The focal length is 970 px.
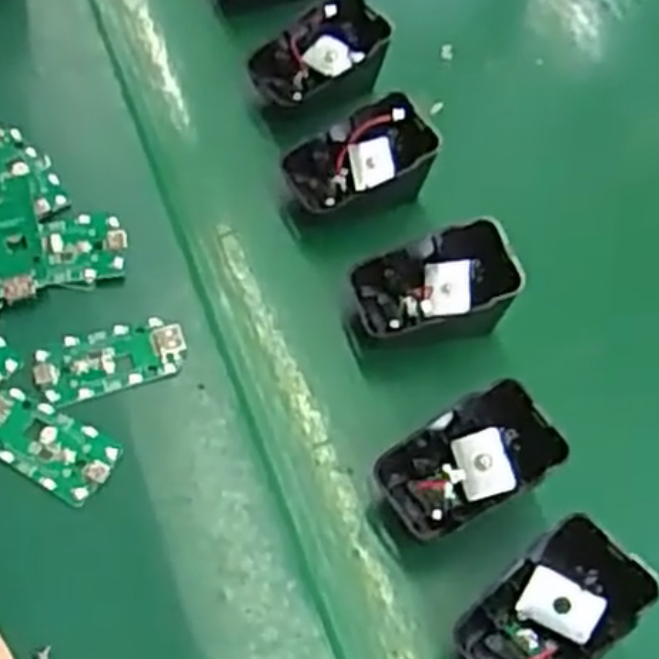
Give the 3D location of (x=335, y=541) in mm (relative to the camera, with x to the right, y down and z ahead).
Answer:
(2, 86, 387)

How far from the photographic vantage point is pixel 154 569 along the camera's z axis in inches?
14.33

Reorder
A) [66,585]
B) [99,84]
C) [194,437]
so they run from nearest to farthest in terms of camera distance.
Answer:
[66,585] → [194,437] → [99,84]

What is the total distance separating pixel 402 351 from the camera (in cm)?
44.7

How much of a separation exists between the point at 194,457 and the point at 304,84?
0.729ft

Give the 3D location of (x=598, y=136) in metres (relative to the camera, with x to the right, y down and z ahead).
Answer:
(0.158, -0.112, 0.623)

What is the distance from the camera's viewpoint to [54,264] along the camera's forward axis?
0.439m

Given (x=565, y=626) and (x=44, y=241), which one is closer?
(x=565, y=626)

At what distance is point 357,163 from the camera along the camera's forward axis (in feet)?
1.588

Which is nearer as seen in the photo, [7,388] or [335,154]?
[7,388]

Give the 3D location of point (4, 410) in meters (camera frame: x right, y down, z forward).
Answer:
(-0.136, 0.033, 0.398)

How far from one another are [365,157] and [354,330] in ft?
0.293

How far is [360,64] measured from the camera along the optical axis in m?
0.514

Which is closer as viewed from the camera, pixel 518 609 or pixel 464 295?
pixel 518 609

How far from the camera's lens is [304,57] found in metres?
0.532

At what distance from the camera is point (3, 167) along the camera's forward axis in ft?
1.564

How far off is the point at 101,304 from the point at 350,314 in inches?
4.45

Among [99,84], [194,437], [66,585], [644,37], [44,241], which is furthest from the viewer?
[644,37]

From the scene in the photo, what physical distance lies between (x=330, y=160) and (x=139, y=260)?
4.21 inches

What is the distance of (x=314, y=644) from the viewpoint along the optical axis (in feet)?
1.147

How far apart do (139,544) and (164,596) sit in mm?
25

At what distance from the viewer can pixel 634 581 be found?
348mm

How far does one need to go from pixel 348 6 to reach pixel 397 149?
0.314 ft
